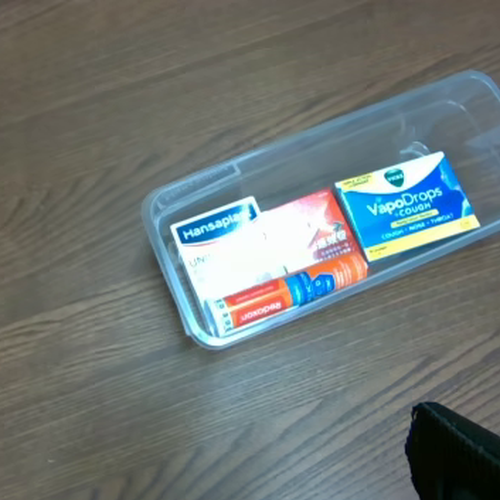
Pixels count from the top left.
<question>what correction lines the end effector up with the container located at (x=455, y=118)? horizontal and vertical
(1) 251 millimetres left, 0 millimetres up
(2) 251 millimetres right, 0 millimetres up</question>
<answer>2</answer>
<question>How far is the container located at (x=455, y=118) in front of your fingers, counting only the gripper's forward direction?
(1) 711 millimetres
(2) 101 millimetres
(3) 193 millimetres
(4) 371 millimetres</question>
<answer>4</answer>
